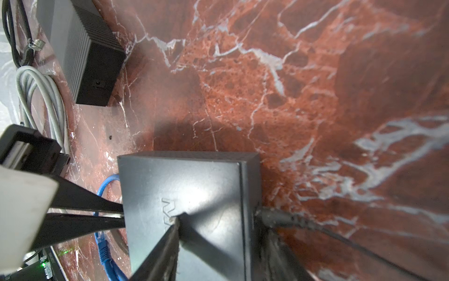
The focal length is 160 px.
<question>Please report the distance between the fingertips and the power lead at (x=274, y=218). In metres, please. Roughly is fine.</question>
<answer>About 0.03 metres straight-line.</answer>
